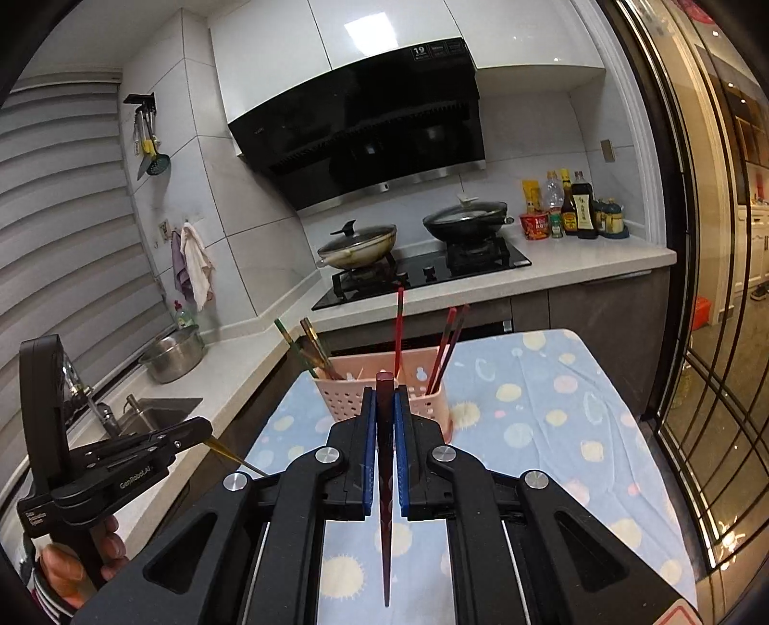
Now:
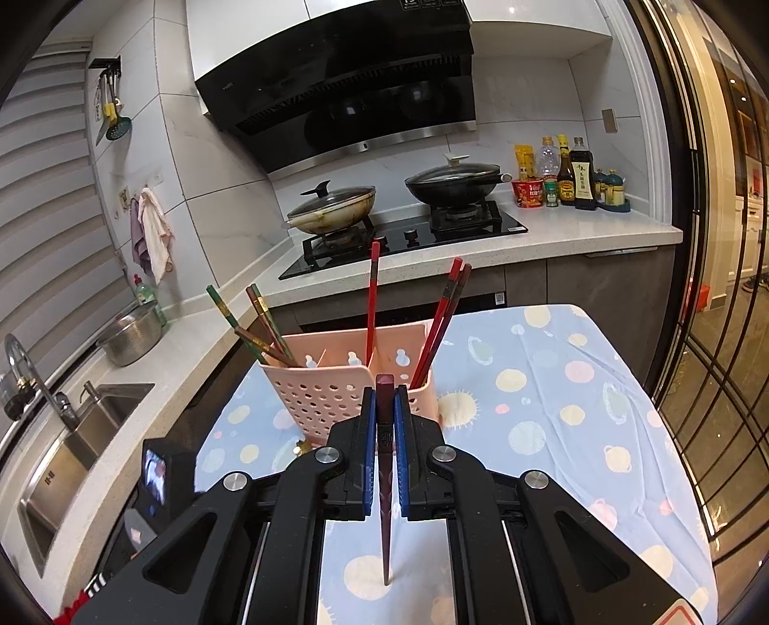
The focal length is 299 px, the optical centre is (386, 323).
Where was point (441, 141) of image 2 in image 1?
[455, 179]
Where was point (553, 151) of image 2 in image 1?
[557, 184]
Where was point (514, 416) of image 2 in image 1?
[509, 419]
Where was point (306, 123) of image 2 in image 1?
[331, 163]
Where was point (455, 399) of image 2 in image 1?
[463, 408]
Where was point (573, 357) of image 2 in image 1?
[561, 372]
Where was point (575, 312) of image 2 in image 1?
[567, 336]
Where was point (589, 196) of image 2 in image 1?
[590, 226]
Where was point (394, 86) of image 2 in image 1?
[410, 130]
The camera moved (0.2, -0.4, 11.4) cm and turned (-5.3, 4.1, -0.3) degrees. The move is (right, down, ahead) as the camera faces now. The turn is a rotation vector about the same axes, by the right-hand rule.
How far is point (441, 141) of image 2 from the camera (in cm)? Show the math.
Match in image 1: (455, 179)
Lens distortion: too large to triangulate
Estimated depth ≈ 103.4 cm
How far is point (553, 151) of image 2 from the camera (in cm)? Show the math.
Match in image 1: (557, 184)
Lens distortion: too large to triangulate
Estimated depth ≈ 90.7 cm
